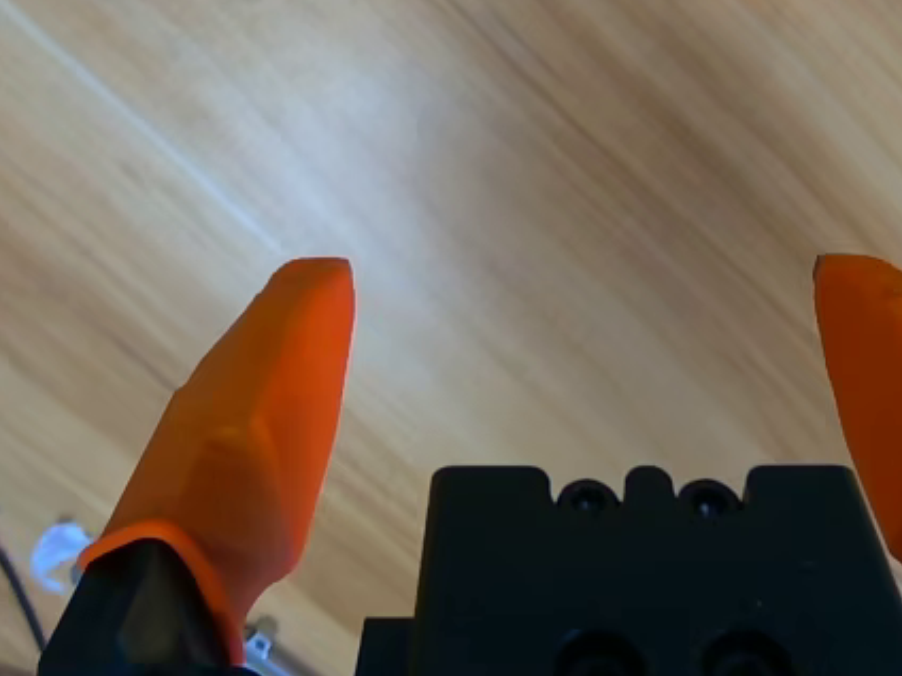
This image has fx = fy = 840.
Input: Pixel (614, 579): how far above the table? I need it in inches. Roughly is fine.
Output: 8 in
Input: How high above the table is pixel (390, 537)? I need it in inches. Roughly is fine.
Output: 0 in
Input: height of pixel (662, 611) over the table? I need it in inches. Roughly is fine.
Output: 8 in
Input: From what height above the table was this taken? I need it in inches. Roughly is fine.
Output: 11 in
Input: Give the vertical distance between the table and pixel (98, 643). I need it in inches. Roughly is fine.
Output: 8 in
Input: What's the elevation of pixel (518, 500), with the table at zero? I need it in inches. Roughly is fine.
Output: 8 in
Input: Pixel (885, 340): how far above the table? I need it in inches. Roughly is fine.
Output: 6 in
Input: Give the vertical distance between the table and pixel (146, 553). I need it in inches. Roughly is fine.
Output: 8 in
